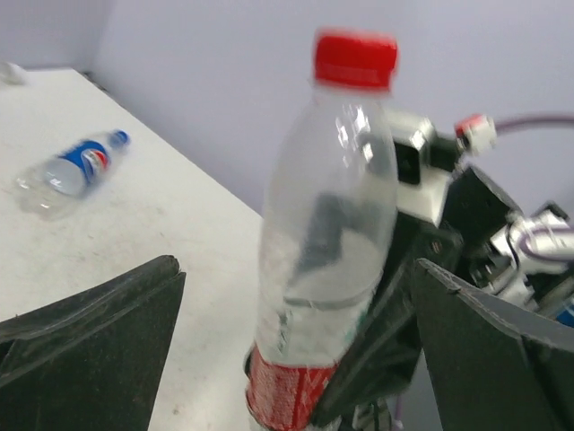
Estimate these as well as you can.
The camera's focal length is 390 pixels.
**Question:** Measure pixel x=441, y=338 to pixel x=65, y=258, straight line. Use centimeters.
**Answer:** 51.6 cm

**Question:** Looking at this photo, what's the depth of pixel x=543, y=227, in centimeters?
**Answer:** 45.1 cm

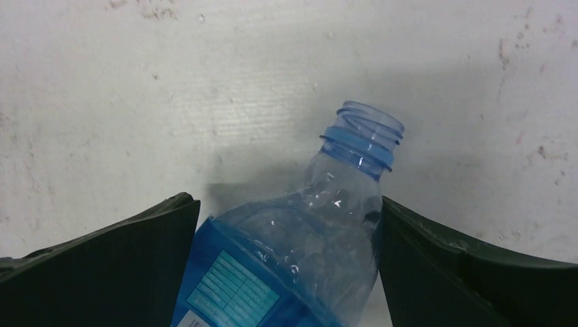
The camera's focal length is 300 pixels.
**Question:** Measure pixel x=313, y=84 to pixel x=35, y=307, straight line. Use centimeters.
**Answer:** 12.9 cm

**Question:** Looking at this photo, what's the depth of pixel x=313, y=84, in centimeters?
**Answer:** 14.8 cm

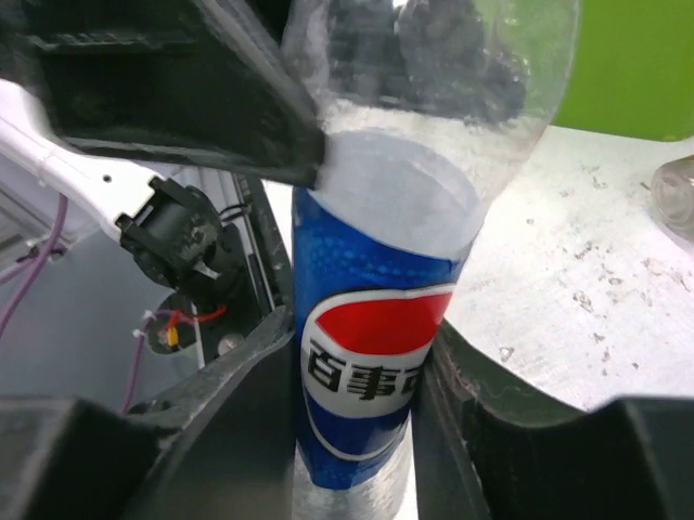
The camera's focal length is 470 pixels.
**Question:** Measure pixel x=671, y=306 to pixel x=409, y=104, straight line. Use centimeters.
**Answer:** 38.1 cm

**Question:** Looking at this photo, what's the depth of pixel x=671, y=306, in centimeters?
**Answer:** 35.8 cm

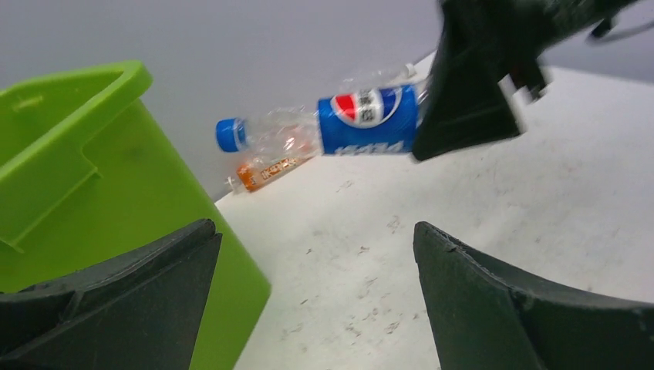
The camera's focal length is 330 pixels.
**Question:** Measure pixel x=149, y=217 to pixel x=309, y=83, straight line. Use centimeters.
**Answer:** 52.1 cm

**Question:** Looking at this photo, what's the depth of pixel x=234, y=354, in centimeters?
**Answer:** 47.2 cm

